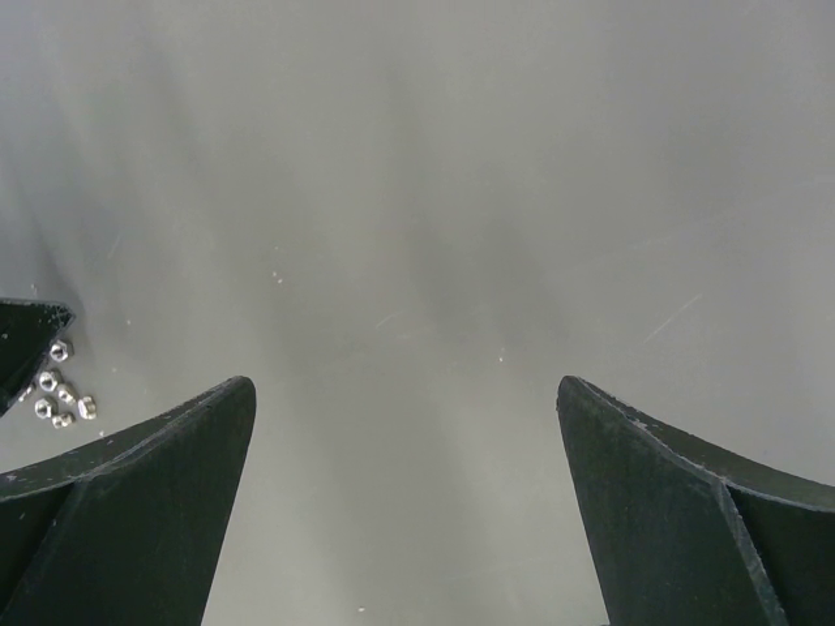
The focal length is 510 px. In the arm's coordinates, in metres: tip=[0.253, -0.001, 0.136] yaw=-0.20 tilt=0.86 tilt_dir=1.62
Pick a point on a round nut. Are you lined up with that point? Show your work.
Round nut: pixel (68, 397)
Where the gripper would land if lowered straight down: (471, 344)
Offset right in the image ≈ -0.269 m
Offset up in the image ≈ -0.045 m
Image right, in the arm's axes = (cos(yaw), sin(yaw)) = (cos(-0.20), sin(-0.20)) = (0.980, -0.199)
Image up, in the arm's axes = (-sin(yaw), cos(yaw)) = (0.199, 0.980)
Move = offset right × image right + offset up × image up = -0.269 × (0.980, -0.199) + (-0.045) × (0.199, 0.980) = (-0.273, 0.009) m
New position = tip + move = (0.253, -0.001) + (-0.273, 0.009) = (-0.020, 0.008) m
Distance to move = √((-0.273)² + 0.009²) = 0.273 m
Lined up (within 0.02 m)? 0.273 ≥ 0.02, so no
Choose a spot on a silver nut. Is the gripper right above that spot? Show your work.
Silver nut: pixel (45, 407)
Where the gripper would land if lowered straight down: (471, 344)
Offset right in the image ≈ -0.289 m
Offset up in the image ≈ -0.054 m
Image right, in the arm's axes = (cos(yaw), sin(yaw)) = (cos(-0.20), sin(-0.20)) = (0.980, -0.199)
Image up, in the arm's axes = (-sin(yaw), cos(yaw)) = (0.199, 0.980)
Move = offset right × image right + offset up × image up = -0.289 × (0.980, -0.199) + (-0.054) × (0.199, 0.980) = (-0.294, 0.005) m
New position = tip + move = (0.253, -0.001) + (-0.294, 0.005) = (-0.041, 0.004) m
Distance to move = √((-0.294)² + 0.005²) = 0.294 m
Lined up (within 0.02 m)? 0.294 ≥ 0.02, so no
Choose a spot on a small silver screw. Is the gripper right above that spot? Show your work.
Small silver screw: pixel (61, 348)
Where the gripper would land if lowered straight down: (471, 344)
Offset right in the image ≈ -0.273 m
Offset up in the image ≈ -0.012 m
Image right, in the arm's axes = (cos(yaw), sin(yaw)) = (cos(-0.20), sin(-0.20)) = (0.980, -0.199)
Image up, in the arm's axes = (-sin(yaw), cos(yaw)) = (0.199, 0.980)
Move = offset right × image right + offset up × image up = -0.273 × (0.980, -0.199) + (-0.012) × (0.199, 0.980) = (-0.270, 0.043) m
New position = tip + move = (0.253, -0.001) + (-0.270, 0.043) = (-0.017, 0.042) m
Distance to move = √((-0.270)² + 0.043²) = 0.273 m
Lined up (within 0.02 m)? 0.273 ≥ 0.02, so no
